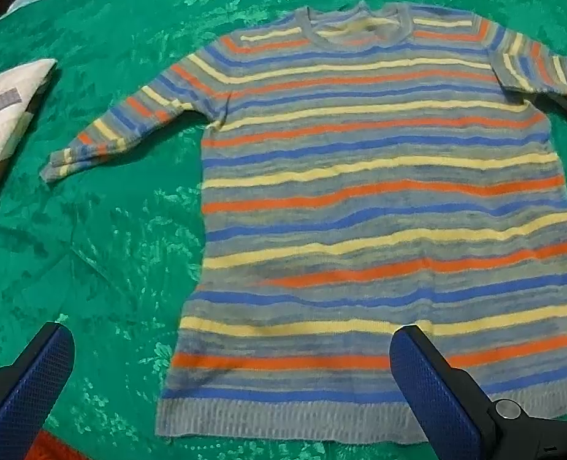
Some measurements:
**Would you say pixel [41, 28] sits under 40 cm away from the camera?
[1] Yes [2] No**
2

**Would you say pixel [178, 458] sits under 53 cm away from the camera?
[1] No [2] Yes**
2

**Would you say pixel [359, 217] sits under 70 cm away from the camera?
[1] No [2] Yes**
2

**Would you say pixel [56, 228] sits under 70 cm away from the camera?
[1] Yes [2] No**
1

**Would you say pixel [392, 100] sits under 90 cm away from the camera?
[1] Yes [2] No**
1

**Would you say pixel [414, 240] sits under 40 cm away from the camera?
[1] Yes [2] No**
1

